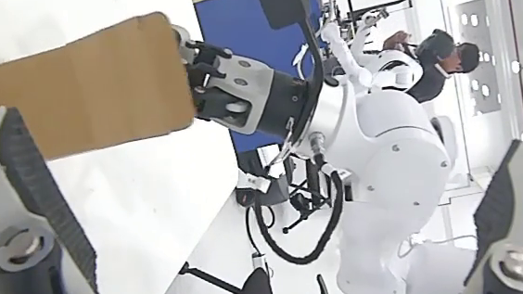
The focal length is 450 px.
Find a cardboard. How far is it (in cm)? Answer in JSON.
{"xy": [110, 88], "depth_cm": 32.1}
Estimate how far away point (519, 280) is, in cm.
7.9
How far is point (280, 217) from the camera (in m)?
3.949
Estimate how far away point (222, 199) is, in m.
0.790
